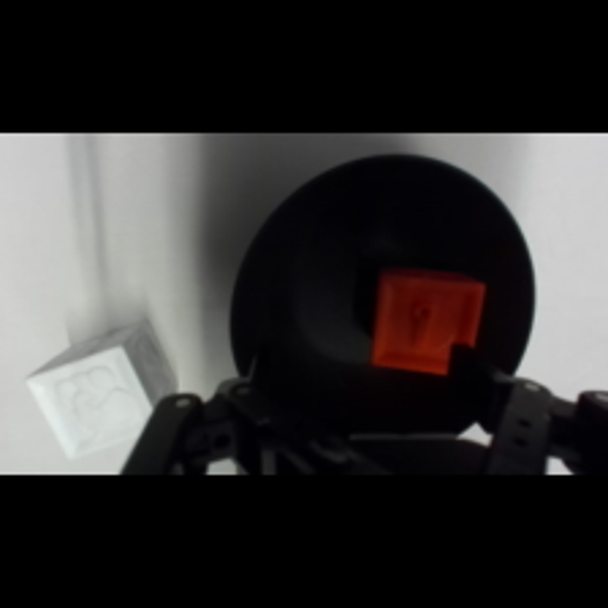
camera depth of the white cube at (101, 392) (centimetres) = 18.0
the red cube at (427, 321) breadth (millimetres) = 62
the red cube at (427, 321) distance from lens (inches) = 7.7
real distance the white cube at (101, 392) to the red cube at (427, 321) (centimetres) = 18.9
